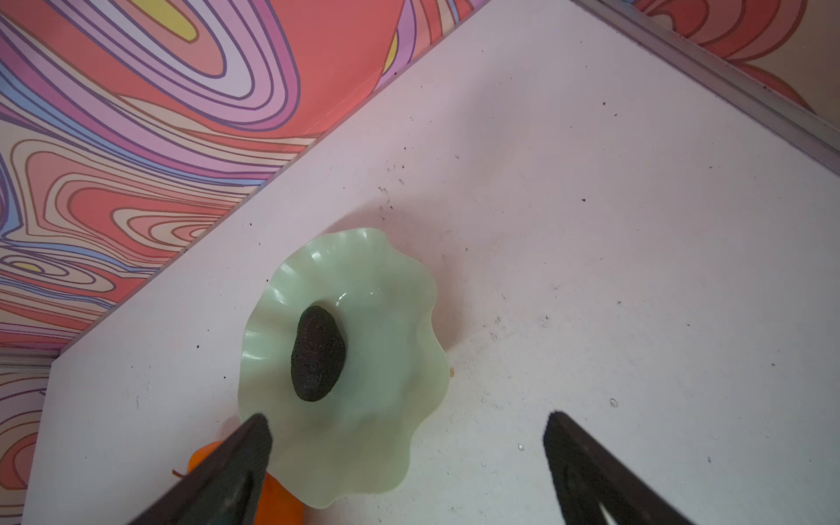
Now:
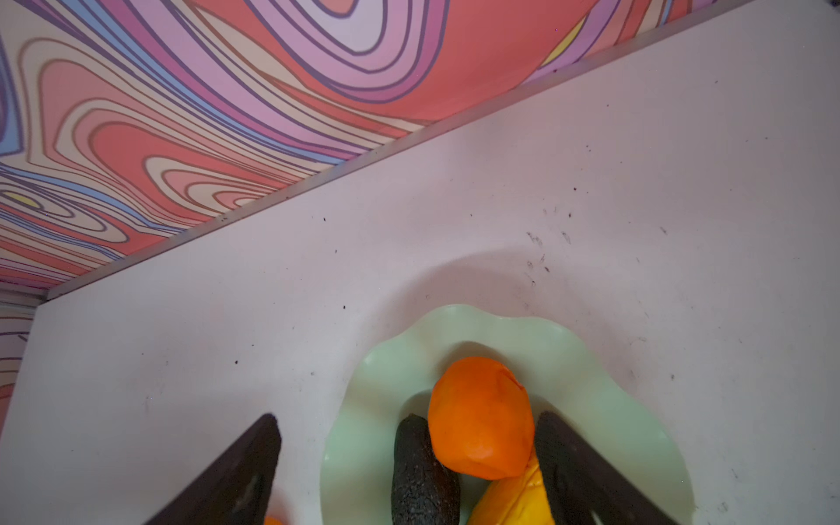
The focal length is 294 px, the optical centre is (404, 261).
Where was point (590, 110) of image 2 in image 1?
[413, 92]
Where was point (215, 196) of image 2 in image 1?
[174, 232]
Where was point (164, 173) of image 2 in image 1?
[129, 221]
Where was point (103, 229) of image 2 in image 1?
[93, 280]
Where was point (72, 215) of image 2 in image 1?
[67, 273]
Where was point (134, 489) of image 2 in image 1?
[132, 467]
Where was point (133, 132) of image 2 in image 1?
[98, 193]
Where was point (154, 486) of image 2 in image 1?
[146, 459]
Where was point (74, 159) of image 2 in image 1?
[60, 224]
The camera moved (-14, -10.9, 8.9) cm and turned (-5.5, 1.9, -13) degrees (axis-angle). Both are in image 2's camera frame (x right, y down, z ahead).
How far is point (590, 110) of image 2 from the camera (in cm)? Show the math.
In image 1: (413, 92)
Lens distortion: small, but non-square pixels can throw off triangulation
Depth ≈ 30.6 cm
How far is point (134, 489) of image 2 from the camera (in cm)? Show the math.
In image 1: (132, 467)
Lens distortion: small, but non-square pixels can throw off triangulation
Depth ≈ 34.3 cm
